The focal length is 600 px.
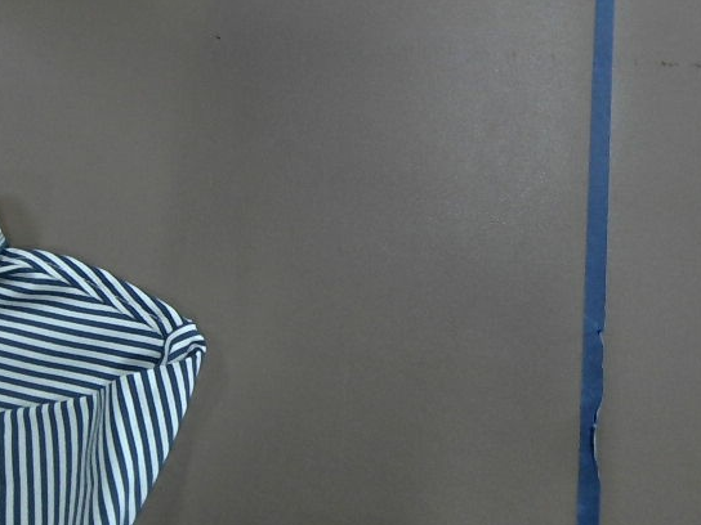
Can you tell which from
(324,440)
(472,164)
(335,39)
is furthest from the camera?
(335,39)

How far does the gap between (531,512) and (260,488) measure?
12.6 centimetres

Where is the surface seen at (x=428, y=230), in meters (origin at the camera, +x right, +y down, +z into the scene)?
(0.040, -0.016, 0.308)

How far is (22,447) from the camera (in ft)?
0.978

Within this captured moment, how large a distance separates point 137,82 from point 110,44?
32 millimetres

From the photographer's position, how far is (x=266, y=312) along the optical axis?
30.7cm

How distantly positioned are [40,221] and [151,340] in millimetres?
99

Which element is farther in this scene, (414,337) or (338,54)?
(338,54)

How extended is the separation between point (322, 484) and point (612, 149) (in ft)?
0.733

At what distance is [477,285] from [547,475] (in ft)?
0.307

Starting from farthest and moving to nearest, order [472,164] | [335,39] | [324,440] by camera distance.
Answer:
1. [335,39]
2. [472,164]
3. [324,440]

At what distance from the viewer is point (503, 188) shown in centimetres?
31.0

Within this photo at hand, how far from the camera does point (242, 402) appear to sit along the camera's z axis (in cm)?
29.9

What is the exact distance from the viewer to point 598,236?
0.987ft

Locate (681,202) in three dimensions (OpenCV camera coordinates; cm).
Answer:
(16.7, -3.0, 30.1)

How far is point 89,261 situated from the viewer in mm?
322

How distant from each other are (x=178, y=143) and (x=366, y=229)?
11.7cm

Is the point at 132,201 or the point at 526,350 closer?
the point at 526,350

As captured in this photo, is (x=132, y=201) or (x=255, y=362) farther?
(x=132, y=201)

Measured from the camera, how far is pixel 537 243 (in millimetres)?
303

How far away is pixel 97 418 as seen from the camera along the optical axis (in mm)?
295

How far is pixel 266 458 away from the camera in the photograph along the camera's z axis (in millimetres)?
292

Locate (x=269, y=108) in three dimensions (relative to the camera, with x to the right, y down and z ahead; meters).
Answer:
(-0.045, -0.086, 0.330)
